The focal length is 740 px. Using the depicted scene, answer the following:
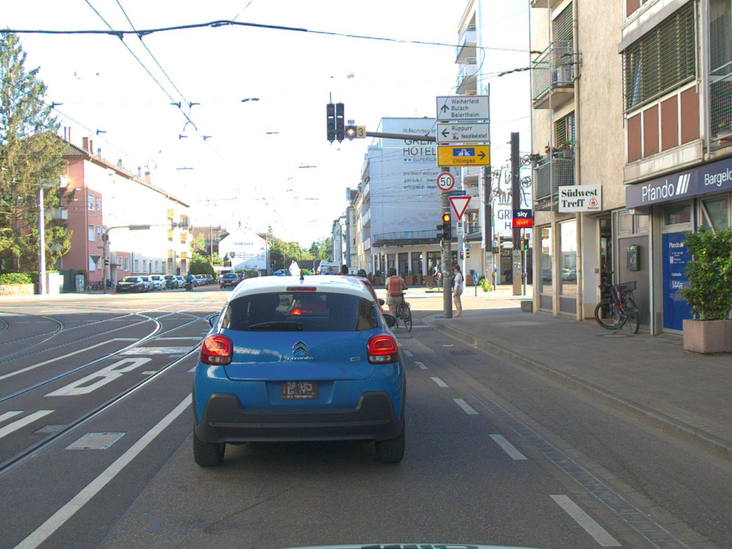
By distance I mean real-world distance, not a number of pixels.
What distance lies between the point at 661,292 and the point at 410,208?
59890 millimetres

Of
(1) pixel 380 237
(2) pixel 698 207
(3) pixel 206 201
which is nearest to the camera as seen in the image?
(2) pixel 698 207

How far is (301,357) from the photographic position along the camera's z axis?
5567mm

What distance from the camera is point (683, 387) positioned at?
28.2 ft

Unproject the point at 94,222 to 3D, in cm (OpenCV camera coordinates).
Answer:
(-2611, -475, 7150)

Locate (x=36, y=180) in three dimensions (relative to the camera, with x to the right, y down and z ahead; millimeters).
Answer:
(-26267, -7192, 59450)

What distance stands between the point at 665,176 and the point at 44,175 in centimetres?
5567

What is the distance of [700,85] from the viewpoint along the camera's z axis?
11.7 meters

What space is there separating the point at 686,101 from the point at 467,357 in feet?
18.5

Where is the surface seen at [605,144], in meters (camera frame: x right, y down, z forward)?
(5.63, -2.91, 17.28)

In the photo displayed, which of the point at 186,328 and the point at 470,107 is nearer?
the point at 186,328

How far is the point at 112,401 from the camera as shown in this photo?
9.03 m

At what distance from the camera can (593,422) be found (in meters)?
7.45

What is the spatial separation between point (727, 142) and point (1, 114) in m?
62.3

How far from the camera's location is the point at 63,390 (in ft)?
32.1

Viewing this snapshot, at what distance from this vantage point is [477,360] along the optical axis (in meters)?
12.8

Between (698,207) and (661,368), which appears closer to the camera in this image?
(661,368)

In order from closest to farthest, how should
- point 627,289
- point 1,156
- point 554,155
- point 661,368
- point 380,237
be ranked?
point 661,368 → point 627,289 → point 554,155 → point 1,156 → point 380,237

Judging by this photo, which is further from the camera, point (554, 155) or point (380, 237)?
point (380, 237)

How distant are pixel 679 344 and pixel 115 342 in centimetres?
1145

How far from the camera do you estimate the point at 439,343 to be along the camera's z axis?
643 inches

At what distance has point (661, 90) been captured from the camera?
13090mm

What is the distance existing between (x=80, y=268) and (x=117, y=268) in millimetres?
9214
